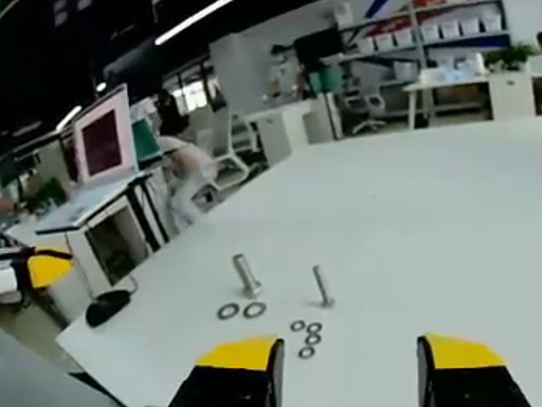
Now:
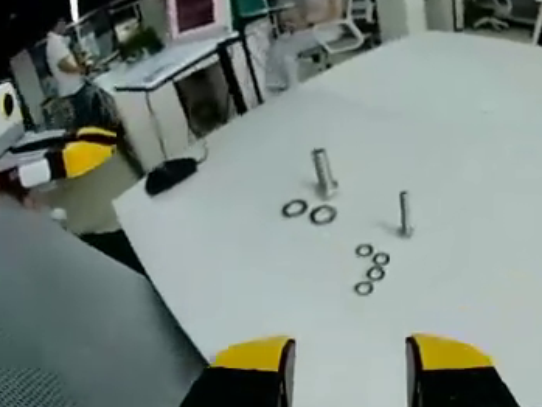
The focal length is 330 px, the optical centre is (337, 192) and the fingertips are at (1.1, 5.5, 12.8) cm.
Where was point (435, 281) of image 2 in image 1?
[365, 331]
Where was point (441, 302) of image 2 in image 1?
[376, 344]
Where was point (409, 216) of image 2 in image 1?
[327, 288]
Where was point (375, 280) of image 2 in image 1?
[314, 344]
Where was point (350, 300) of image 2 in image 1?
[298, 365]
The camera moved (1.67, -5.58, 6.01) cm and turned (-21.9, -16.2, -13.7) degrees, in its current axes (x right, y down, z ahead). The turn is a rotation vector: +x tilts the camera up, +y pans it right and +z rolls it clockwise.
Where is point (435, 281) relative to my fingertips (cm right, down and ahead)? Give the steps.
In image 1: (365, 331)
Lens distortion: small
With the camera's turn undone = (365, 331) rotated by (21.9, 16.2, 13.7) degrees = (439, 215)
Shift in y = 215 - 281 = -66 px
Pixels from centre = 215 - 192 = 23 px
Depth = (focal length · move down - pixels from centre · move ahead) / shift = (330 · (-5.58) - 23 · 6.01) / (-66) = (-1841.4 - 138.23) / (-66) = -1979.63 / (-66) = 30.0 cm
Right of the camera ≈ 9.4 cm
Down from the camera ≈ 8.6 cm
From the fingertips = (right, down, depth) - fingertips = (9.4, 8.6, 30.0) - (1.1, 5.5, 12.8) = (8.3, 3.1, 17.2) cm
Between the fingers? no
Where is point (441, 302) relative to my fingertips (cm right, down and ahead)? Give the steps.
In image 1: (376, 344)
Lens distortion: large, but it mostly cancels out here
With the camera's turn undone = (376, 344) rotated by (21.9, 16.2, 13.7) degrees = (445, 229)
Shift in y = 229 - 302 = -73 px
Pixels from centre = 229 - 192 = 37 px
Depth = (focal length · move down - pixels from centre · move ahead) / shift = (330 · (-5.58) - 37 · 6.01) / (-73) = (-1841.4 - 222.37) / (-73) = -2063.77 / (-73) = 28.3 cm
Right of the camera ≈ 9.6 cm
Down from the camera ≈ 10.1 cm
From the fingertips = (right, down, depth) - fingertips = (9.6, 10.1, 28.3) - (1.1, 5.5, 12.8) = (8.5, 4.6, 15.5) cm
Between the fingers? no
